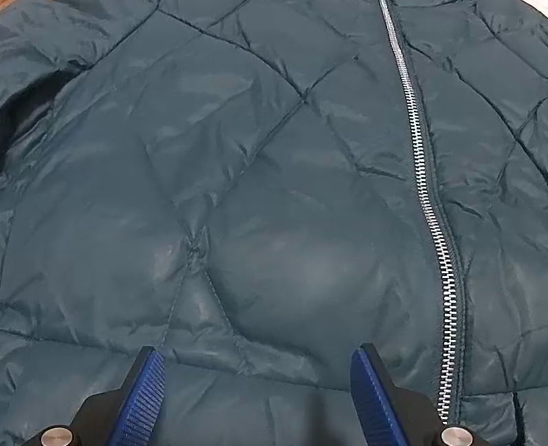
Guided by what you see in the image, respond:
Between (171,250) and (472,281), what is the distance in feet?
0.44

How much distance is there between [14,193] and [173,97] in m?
0.10

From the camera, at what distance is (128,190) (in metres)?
0.19

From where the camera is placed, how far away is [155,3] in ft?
0.88

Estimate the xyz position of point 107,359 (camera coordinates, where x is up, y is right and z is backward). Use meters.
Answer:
(-0.051, -0.063, -0.149)

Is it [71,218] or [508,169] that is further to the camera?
[508,169]

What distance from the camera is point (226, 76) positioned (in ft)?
0.77

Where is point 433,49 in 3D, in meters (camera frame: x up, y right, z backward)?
(0.126, 0.115, -0.278)

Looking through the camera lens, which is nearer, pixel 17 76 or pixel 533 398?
pixel 533 398

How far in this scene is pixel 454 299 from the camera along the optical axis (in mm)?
177

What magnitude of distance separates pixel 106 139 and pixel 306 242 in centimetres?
11.3

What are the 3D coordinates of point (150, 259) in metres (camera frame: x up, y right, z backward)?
(-0.015, -0.051, -0.172)

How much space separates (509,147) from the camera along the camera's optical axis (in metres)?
0.23

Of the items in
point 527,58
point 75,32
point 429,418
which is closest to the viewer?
point 429,418

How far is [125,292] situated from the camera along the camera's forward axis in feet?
0.54

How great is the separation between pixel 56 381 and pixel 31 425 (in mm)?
20

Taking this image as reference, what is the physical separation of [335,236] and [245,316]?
0.05 m

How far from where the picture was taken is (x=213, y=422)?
0.14m

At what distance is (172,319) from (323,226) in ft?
0.25

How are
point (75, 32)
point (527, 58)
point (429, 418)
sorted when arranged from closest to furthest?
point (429, 418), point (75, 32), point (527, 58)

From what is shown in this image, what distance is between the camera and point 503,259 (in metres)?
0.19

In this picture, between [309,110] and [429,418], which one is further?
[309,110]

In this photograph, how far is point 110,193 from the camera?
188 millimetres
